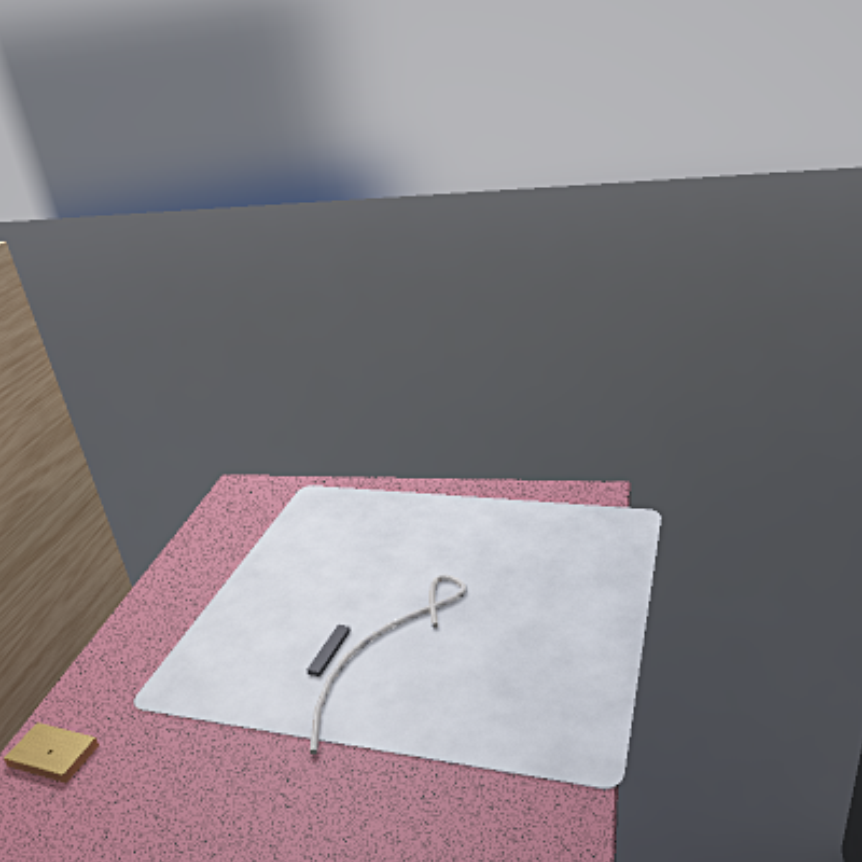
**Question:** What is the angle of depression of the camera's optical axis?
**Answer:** 28°

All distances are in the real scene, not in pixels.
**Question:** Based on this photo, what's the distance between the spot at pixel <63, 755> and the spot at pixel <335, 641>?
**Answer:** 24.4 centimeters

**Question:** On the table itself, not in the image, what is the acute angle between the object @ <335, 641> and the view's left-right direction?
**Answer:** 68°

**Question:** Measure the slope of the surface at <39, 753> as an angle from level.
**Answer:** 0°

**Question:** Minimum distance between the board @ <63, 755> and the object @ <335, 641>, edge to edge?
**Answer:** 18.3 centimeters

